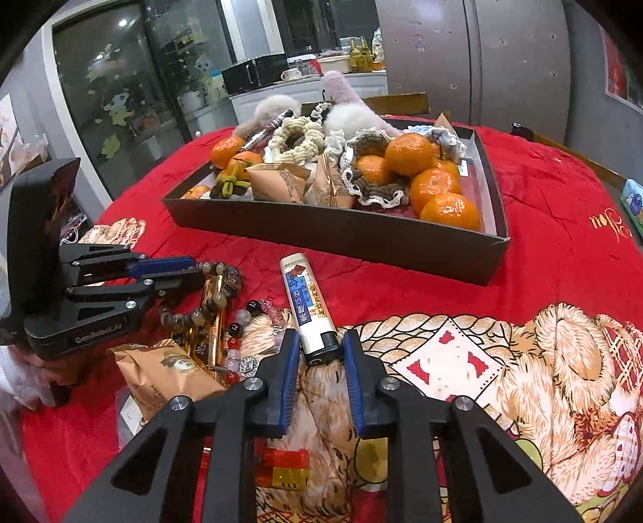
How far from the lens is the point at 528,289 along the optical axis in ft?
0.398

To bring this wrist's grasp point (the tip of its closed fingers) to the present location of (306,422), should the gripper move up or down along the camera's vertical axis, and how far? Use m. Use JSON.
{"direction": "down", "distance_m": 0.035}

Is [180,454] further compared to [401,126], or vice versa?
[401,126]

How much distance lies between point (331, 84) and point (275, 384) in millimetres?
261

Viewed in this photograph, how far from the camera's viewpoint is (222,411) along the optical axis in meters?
0.061

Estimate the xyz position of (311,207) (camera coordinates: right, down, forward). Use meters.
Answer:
(-0.006, -0.041, 0.149)

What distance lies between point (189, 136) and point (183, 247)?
1.877m

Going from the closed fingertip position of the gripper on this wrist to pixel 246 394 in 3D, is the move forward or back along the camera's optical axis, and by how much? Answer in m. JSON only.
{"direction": "back", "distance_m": 0.058}

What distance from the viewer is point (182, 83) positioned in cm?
125.6

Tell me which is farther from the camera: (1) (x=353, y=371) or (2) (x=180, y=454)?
(1) (x=353, y=371)

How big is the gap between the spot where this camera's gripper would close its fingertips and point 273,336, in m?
0.029

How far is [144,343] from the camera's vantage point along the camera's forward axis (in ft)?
0.495

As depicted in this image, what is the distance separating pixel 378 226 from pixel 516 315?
10.3cm

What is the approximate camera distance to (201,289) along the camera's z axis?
0.179 m

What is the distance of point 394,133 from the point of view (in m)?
0.213

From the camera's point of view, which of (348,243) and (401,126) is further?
(401,126)

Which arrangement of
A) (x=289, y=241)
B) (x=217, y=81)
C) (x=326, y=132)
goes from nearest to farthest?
(x=289, y=241) < (x=326, y=132) < (x=217, y=81)

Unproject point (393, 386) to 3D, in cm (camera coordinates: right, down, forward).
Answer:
(2.4, 3.7, 7.4)

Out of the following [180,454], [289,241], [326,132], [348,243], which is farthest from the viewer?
[326,132]

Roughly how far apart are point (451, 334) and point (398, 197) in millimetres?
107

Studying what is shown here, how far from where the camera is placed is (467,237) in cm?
11.5

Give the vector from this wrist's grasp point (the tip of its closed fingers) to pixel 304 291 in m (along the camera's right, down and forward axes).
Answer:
(-0.011, -0.027, 0.013)

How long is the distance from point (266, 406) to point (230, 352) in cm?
7.3

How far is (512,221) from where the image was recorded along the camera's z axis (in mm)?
163

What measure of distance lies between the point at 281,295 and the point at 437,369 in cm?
10.4

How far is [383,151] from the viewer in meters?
0.189

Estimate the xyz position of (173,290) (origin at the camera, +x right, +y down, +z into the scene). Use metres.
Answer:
(-0.108, 0.012, 0.158)
